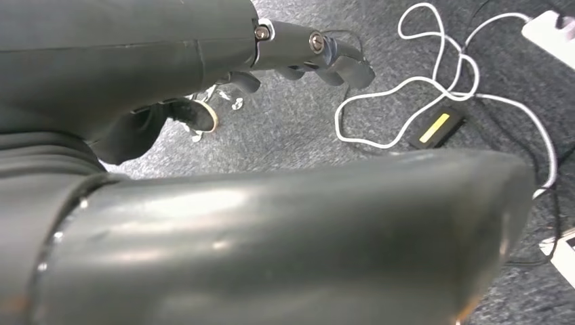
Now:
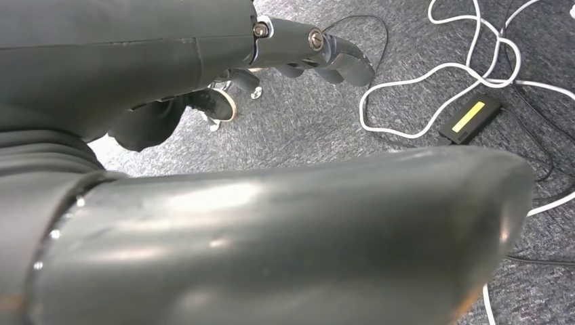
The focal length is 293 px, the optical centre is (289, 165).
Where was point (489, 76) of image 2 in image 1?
[453, 90]
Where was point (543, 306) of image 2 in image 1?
[501, 305]
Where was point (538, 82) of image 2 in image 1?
[495, 96]
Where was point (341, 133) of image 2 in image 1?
[318, 143]
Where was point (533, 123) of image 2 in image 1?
[492, 134]
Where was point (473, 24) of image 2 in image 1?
[438, 40]
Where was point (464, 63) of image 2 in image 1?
[430, 77]
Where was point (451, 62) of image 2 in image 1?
[420, 76]
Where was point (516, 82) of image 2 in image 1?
[476, 95]
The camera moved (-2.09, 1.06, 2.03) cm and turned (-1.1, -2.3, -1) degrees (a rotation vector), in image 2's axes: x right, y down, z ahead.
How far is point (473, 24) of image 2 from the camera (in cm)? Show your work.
Match in image 1: (438, 40)
Lens distortion: small
Without the rotation = (438, 40) rotated by (1.1, 2.3, 1) degrees = (457, 33)
Disparity in x = 457 − 473 = -16 px
Pixels from centre = 457 − 289 = 168 px
Depth = (focal length × move right − pixels from centre × move ahead) / disparity = (293 × (-2.09) − 168 × 2.03) / (-16) = (-612.37 − 341.04) / (-16) = -953.41 / (-16) = 59.6 cm
